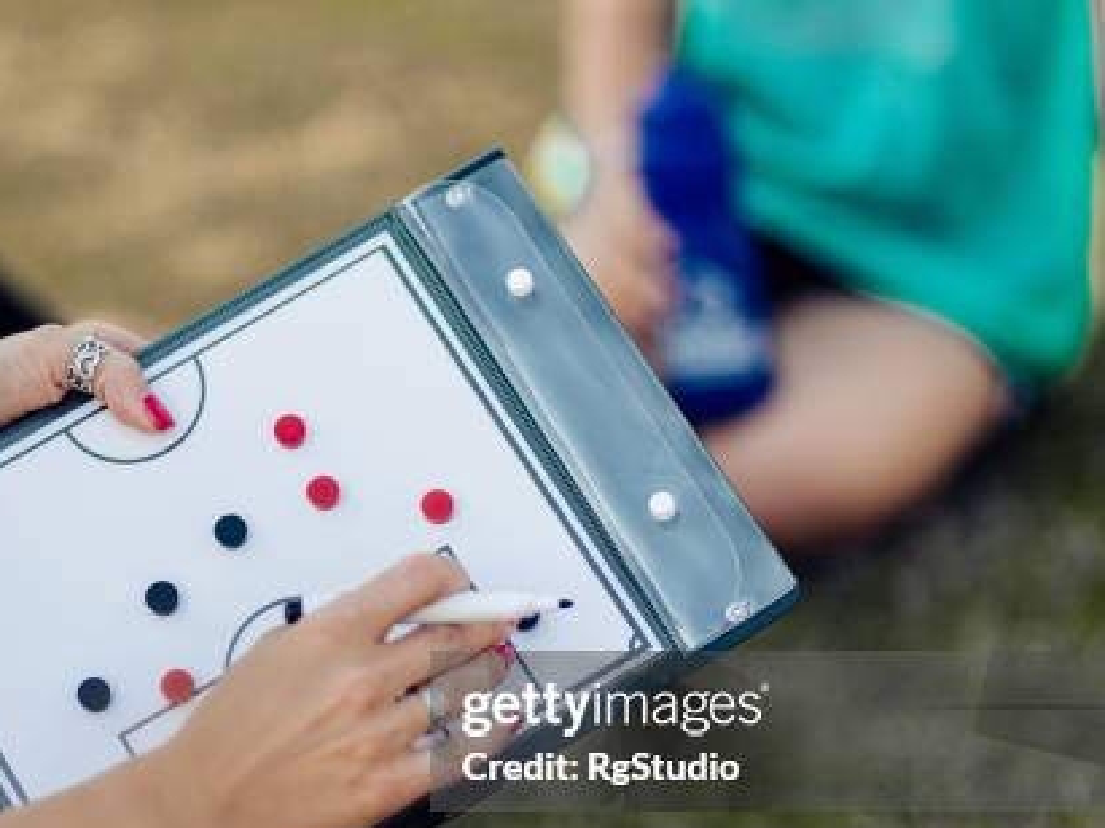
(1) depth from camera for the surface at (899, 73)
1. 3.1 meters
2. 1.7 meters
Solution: 2.
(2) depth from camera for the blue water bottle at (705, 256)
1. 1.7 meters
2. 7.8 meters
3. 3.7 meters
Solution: 1.
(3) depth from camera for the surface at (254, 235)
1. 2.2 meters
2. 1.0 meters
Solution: 1.
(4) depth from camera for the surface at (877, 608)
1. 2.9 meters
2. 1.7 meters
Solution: 2.
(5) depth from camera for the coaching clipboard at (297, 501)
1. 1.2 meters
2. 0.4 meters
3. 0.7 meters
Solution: 1.
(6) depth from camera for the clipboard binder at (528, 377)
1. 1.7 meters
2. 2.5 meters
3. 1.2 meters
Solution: 3.
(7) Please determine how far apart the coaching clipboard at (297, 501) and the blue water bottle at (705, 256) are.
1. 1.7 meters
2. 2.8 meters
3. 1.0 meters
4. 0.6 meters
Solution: 4.
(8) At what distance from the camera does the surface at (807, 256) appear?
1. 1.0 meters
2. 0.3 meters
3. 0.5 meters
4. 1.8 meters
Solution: 4.
